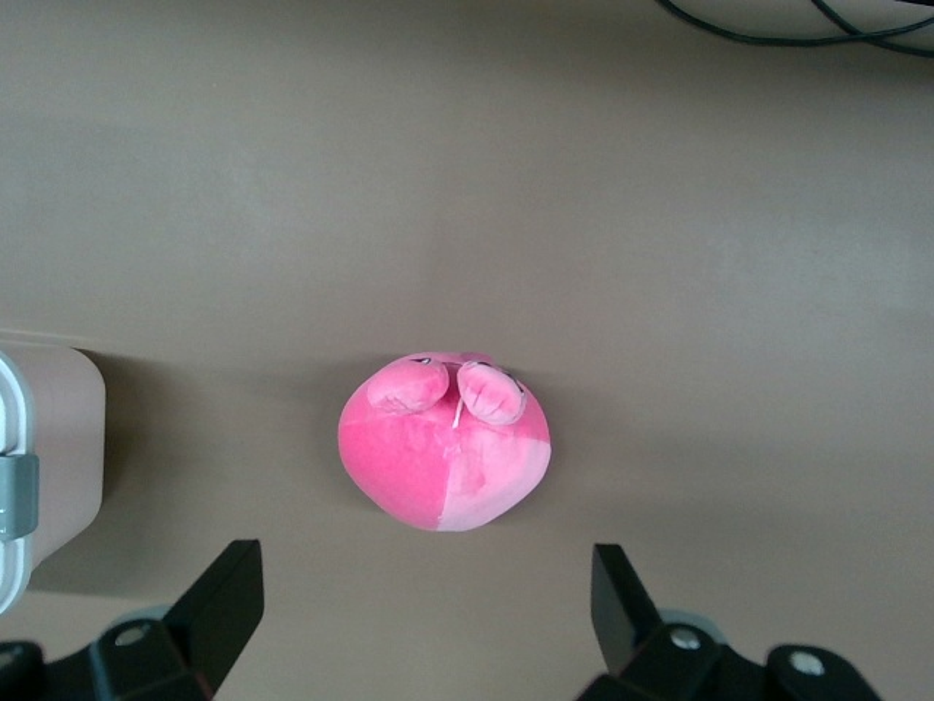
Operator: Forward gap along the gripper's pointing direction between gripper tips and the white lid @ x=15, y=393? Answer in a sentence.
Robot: Only counting the approach direction, the white lid @ x=15, y=393 is forward of the fingertip plane by 0.267 metres.
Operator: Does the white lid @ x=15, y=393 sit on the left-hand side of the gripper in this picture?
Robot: yes
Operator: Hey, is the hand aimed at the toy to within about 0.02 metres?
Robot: no
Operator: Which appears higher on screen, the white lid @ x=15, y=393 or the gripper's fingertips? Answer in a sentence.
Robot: The white lid @ x=15, y=393 is higher in the photo.
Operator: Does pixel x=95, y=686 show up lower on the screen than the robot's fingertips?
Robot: Yes.
